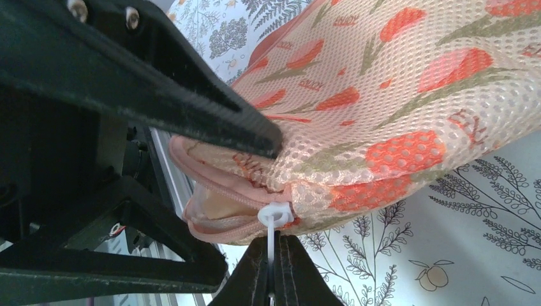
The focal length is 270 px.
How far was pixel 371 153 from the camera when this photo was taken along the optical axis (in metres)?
0.078

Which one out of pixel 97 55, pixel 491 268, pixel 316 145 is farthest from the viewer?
pixel 491 268

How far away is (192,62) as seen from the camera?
0.094m

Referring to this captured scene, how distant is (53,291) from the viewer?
3.65 inches

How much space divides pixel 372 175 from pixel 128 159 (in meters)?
0.291

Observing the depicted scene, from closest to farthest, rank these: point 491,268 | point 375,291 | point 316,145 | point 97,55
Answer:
point 97,55
point 316,145
point 491,268
point 375,291

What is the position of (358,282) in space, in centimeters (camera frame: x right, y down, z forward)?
(4.9, 7.2, 15.4)

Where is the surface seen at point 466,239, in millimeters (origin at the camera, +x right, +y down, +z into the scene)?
(94, 40, 131)

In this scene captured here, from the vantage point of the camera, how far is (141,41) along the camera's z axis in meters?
0.099

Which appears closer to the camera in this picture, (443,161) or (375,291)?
(443,161)

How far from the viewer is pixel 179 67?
0.320 feet

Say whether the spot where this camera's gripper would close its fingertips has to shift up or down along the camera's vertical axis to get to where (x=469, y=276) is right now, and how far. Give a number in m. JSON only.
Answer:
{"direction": "down", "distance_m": 0.023}

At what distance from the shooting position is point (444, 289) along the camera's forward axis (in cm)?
13.0

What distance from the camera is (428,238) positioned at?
140 mm

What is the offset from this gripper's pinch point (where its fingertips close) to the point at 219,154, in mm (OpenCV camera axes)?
(-20, -34, 2)

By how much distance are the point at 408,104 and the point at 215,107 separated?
65mm

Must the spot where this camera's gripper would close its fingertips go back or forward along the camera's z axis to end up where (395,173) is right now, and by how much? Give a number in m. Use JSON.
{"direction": "back", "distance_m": 0.019}

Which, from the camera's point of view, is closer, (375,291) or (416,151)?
(416,151)

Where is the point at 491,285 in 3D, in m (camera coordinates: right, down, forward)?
(0.098, 0.058, 0.121)

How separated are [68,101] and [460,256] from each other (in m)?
0.166

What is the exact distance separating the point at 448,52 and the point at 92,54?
0.111 metres

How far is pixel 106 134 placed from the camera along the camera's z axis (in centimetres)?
12.0

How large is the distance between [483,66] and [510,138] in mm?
25

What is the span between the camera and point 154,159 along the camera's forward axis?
1.035ft

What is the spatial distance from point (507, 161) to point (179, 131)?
149 millimetres

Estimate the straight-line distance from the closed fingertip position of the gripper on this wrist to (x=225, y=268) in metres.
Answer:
0.030
